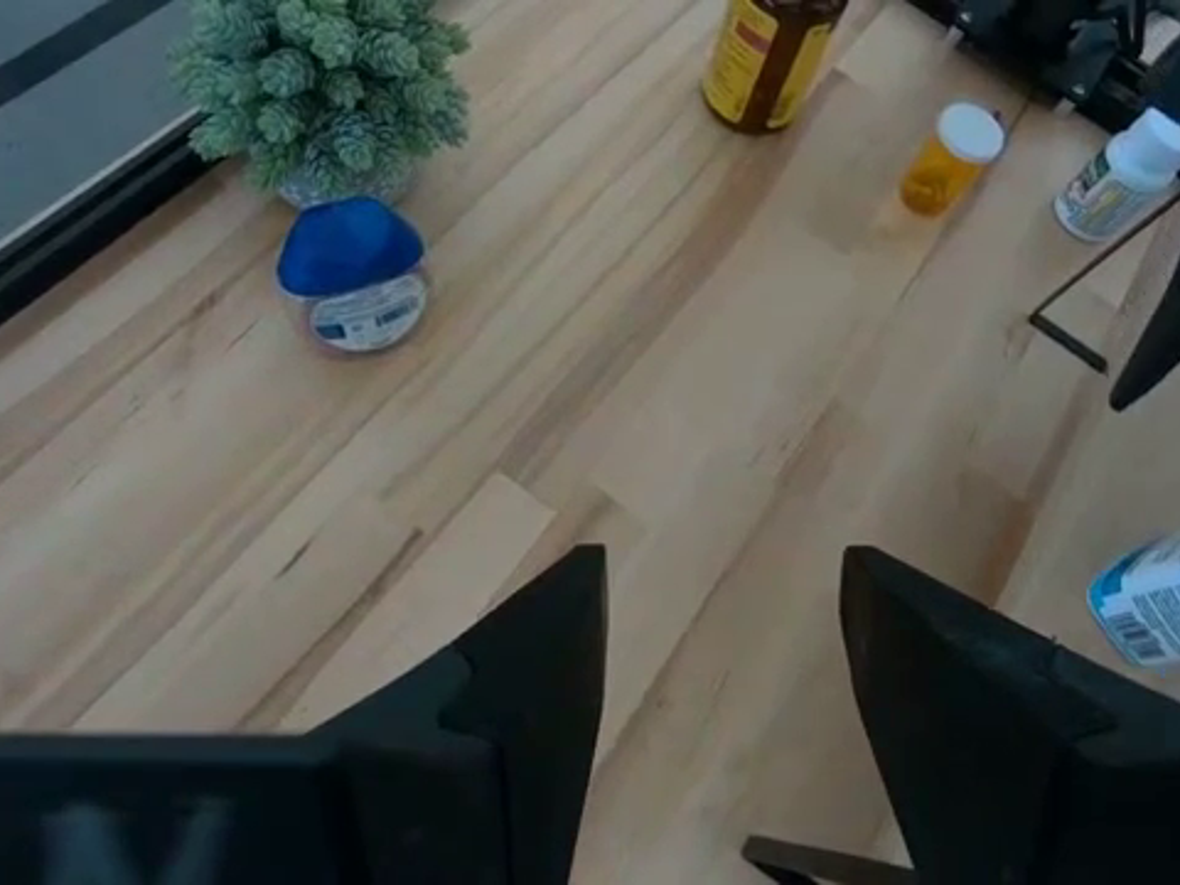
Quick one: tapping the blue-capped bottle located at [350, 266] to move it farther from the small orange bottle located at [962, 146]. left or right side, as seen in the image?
right
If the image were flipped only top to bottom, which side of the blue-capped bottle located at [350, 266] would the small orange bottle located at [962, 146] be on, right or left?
right
